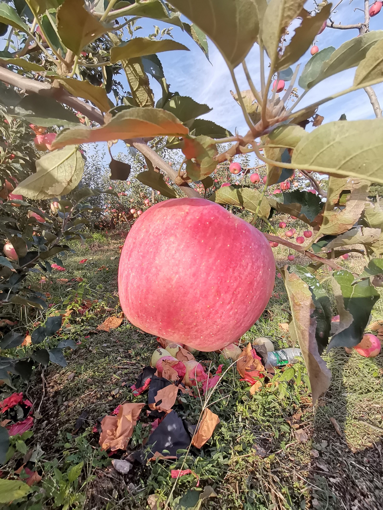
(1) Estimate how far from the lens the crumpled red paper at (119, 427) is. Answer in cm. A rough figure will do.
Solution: 68
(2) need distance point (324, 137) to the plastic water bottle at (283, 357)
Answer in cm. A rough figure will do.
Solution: 92
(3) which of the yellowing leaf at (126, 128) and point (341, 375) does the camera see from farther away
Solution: point (341, 375)
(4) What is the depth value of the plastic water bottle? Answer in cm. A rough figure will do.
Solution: 101
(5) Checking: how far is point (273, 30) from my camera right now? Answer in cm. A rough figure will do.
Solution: 21
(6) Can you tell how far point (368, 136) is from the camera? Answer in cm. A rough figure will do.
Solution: 19
